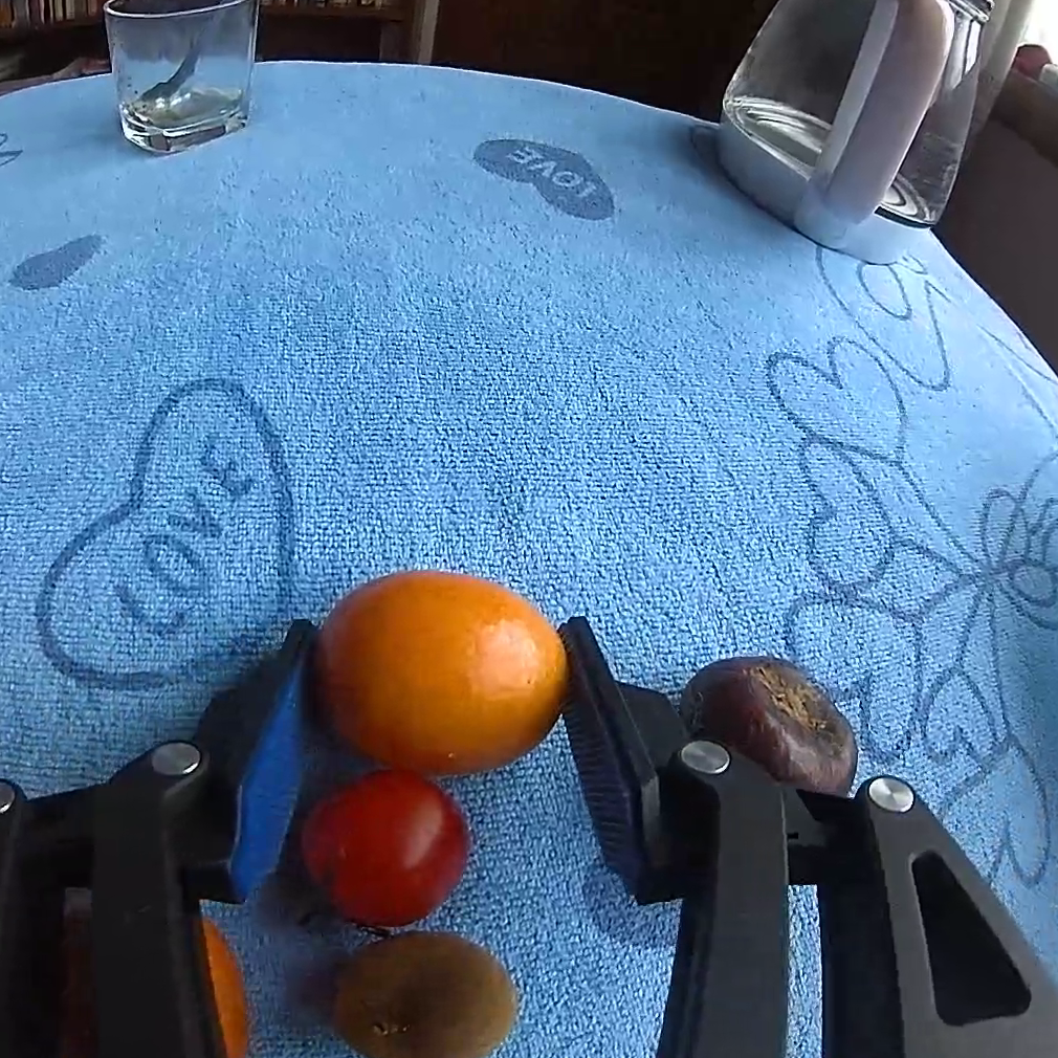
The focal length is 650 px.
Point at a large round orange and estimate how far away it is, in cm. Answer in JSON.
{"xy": [443, 675], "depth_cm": 9.5}
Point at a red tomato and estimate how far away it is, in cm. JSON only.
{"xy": [384, 844], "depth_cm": 8.8}
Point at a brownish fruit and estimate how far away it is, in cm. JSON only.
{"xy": [420, 1000], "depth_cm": 7.1}
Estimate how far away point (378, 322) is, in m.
0.19
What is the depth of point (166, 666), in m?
0.12
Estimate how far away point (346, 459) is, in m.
0.16
